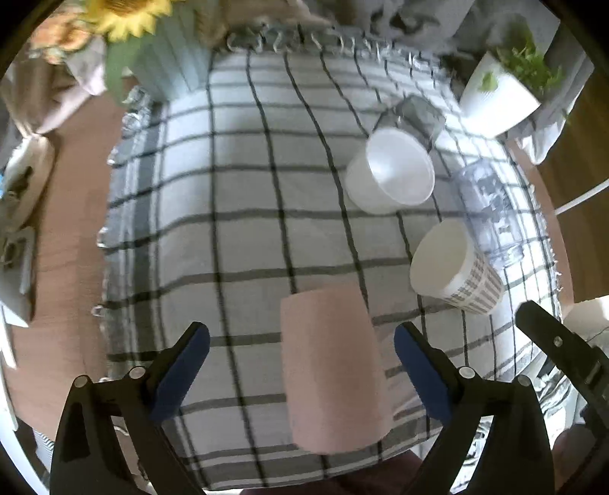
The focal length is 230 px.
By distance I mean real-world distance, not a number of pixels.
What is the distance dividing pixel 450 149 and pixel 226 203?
1.042 feet

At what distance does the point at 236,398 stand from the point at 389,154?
0.757 ft

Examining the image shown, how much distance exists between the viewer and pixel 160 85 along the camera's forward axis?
0.192 meters

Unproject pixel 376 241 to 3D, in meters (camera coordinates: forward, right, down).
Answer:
(0.211, 0.069, -0.016)

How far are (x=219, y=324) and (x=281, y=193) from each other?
0.127m

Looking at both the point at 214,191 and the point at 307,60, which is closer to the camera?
the point at 214,191

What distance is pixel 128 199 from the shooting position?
18.7 centimetres

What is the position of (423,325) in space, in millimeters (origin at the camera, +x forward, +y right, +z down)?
(198, 116, 64)

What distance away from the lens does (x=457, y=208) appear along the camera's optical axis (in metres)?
0.240

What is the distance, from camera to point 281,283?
0.190m

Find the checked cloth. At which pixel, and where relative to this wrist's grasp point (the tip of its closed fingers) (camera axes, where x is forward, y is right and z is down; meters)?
(243, 198), offset (0.071, -0.053, -0.089)

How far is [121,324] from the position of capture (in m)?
0.160

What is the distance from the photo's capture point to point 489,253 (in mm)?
230

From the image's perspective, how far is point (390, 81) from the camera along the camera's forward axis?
293 mm

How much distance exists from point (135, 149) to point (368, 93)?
321 millimetres

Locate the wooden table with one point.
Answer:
[64,236]

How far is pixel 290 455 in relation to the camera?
15.3 cm

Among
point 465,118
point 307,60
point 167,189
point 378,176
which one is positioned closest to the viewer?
point 378,176

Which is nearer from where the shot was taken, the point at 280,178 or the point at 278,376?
the point at 278,376

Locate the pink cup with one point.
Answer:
(331, 369)
